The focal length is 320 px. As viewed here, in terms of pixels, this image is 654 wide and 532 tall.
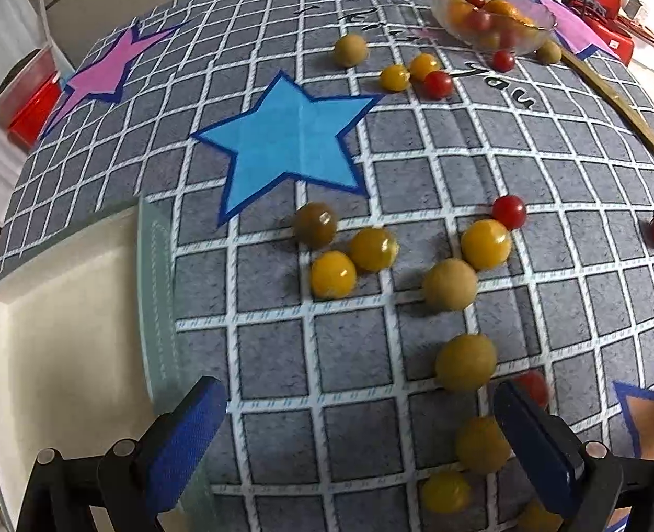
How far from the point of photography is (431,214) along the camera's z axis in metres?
0.167

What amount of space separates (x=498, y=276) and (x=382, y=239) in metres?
0.066

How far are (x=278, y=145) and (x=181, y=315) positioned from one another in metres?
0.117

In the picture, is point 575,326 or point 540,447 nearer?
point 540,447

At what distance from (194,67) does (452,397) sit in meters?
0.329

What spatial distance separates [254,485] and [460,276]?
0.139 metres

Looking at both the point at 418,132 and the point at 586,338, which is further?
the point at 418,132

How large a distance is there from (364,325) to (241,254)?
0.246 feet

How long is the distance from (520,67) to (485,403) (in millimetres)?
282

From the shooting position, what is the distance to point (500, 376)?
0.134 meters

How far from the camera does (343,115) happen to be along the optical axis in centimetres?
19.9

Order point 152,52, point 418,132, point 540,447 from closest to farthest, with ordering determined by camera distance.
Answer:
point 540,447
point 418,132
point 152,52

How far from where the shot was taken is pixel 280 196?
0.180 meters

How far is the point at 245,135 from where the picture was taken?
201mm

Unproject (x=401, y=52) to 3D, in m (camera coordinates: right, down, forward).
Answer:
(0.057, -0.180, 0.222)

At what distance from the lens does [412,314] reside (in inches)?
5.87

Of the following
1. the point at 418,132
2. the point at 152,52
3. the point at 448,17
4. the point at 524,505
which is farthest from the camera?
the point at 152,52

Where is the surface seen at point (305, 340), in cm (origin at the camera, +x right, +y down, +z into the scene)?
(-1.1, 3.5, 15.0)

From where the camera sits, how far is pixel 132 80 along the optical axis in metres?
0.259

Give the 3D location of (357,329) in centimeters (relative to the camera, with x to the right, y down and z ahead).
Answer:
(1.4, 3.0, 15.0)

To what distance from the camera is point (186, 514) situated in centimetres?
10.2

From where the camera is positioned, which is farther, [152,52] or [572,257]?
[152,52]

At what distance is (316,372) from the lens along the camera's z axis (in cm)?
14.4
